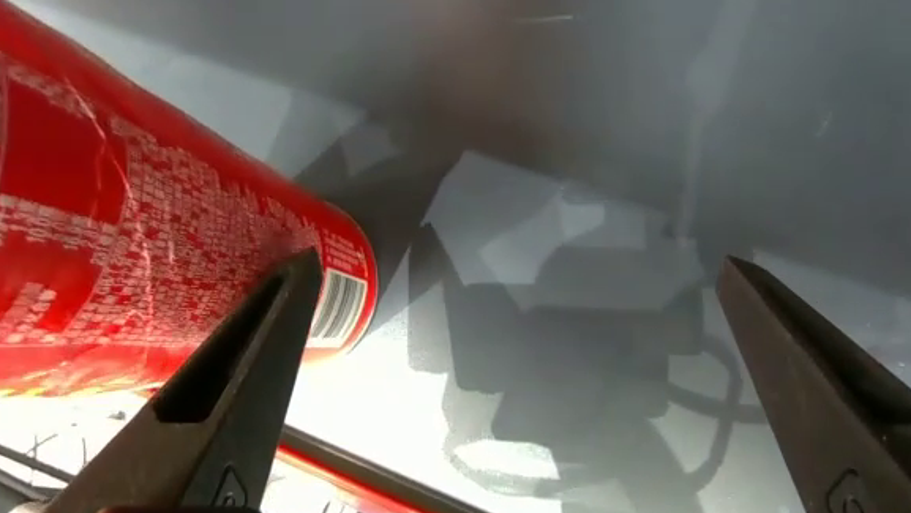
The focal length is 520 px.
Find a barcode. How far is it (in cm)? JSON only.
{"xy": [341, 297], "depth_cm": 16.5}
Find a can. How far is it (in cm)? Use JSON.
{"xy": [142, 221], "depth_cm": 8.6}
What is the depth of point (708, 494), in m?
0.177
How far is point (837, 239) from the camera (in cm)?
18.6
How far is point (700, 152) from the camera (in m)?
0.197
